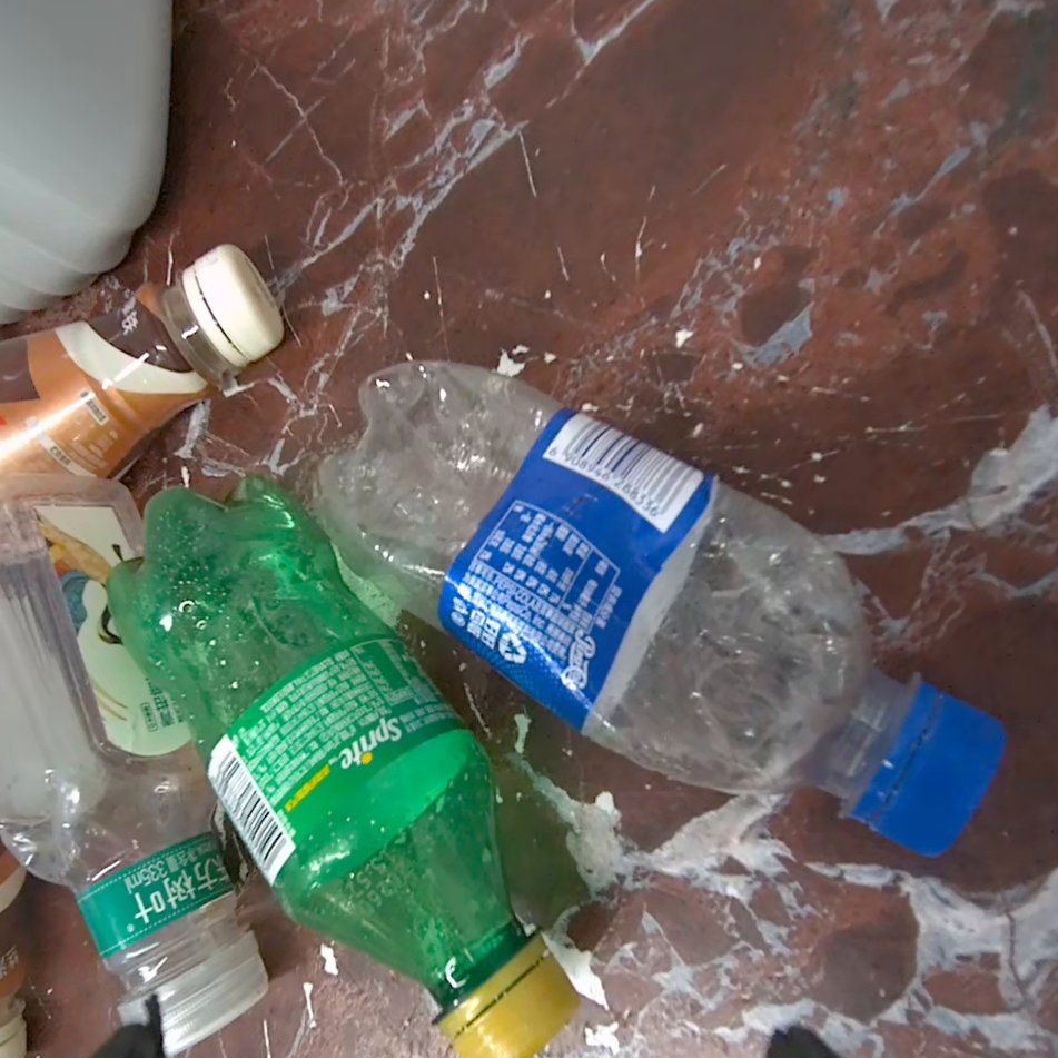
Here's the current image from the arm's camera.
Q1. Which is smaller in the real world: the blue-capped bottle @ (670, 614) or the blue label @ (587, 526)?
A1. the blue label

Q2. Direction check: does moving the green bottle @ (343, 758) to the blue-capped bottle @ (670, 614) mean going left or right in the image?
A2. right

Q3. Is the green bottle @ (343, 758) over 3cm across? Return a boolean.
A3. true

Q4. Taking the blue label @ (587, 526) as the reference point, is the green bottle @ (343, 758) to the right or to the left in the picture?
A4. left

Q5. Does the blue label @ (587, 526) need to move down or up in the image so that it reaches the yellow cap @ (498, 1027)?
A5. down

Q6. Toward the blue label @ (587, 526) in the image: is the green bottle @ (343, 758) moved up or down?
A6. up

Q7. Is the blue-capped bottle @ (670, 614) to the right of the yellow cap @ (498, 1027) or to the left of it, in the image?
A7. right

